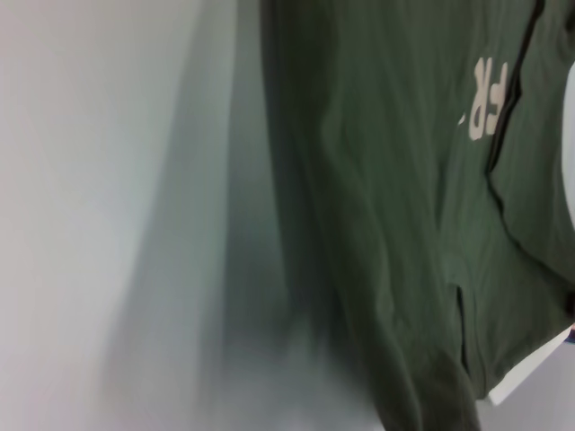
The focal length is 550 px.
[request] From the camera's point of view, is point (234, 27) more than 0.08 metres away?
[reply] Yes
[request] What's the camera depth reading for point (570, 25)?
[reply] 0.476 metres
